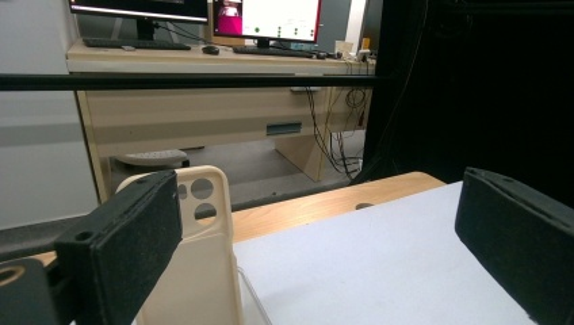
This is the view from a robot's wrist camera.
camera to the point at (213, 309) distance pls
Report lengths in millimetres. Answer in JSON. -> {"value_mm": 250}
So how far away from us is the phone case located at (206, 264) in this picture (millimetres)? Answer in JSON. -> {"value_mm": 244}
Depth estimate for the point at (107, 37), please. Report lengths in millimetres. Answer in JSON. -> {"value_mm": 1707}
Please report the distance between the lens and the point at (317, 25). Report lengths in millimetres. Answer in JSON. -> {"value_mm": 1749}
